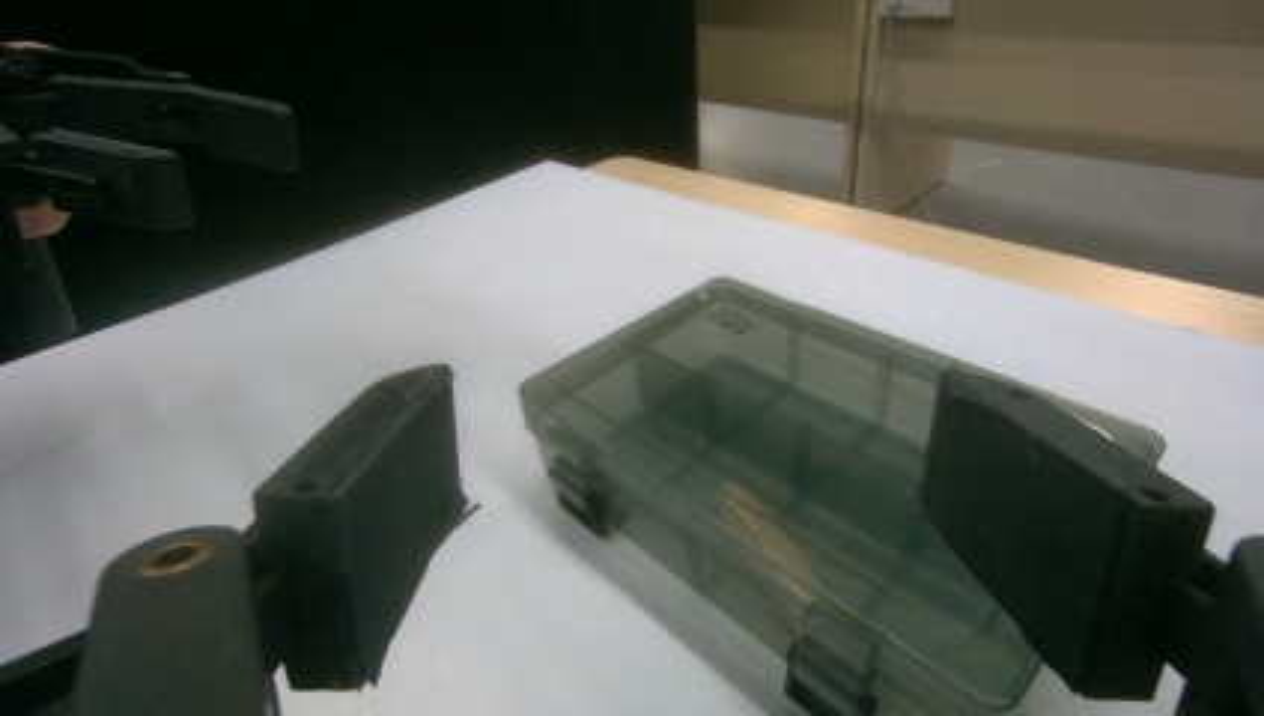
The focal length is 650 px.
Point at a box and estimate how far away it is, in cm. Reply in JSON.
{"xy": [731, 425], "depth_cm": 27.8}
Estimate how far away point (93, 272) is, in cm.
80.2
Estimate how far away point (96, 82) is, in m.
0.244
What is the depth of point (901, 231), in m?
0.503
